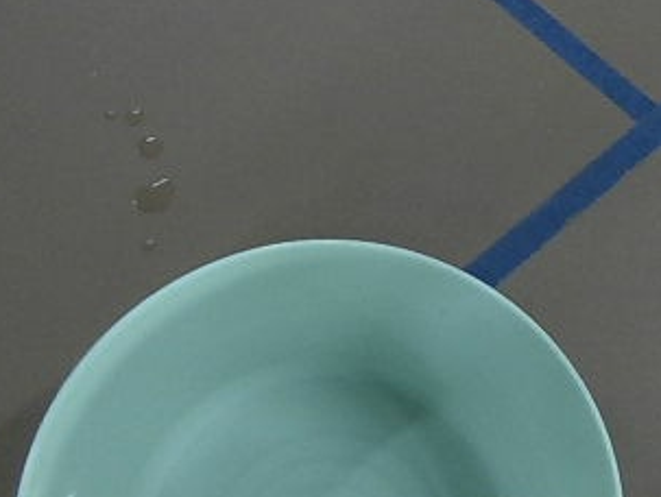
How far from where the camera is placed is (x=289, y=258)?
22.9cm

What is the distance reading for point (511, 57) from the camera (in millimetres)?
309

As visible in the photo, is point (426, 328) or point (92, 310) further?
point (92, 310)

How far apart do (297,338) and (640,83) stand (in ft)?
0.462

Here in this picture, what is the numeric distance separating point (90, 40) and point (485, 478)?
173 mm

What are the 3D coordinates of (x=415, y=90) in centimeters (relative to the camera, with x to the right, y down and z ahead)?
(2.6, -4.8, 30.3)

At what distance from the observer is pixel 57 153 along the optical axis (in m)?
0.292

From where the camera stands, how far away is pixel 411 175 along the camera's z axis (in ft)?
0.947

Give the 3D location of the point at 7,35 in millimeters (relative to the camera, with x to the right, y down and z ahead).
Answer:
(-93, -62, 310)

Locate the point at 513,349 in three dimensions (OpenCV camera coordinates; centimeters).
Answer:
(4.2, 2.3, 22.6)

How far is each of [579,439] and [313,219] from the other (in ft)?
0.336

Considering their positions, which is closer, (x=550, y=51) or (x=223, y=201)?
(x=223, y=201)

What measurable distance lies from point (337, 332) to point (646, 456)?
8.6 cm

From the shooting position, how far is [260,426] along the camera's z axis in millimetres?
248

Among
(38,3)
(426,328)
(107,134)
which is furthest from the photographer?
(38,3)

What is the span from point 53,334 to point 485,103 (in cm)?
13.8

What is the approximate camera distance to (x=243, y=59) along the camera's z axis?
1.007 feet

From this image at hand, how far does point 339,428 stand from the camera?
0.248 metres

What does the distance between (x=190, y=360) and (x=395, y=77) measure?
0.116 meters

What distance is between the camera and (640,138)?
0.295m

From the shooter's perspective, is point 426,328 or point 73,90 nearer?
point 426,328

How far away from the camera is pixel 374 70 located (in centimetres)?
30.6

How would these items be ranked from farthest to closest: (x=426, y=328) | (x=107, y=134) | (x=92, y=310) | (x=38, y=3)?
1. (x=38, y=3)
2. (x=107, y=134)
3. (x=92, y=310)
4. (x=426, y=328)
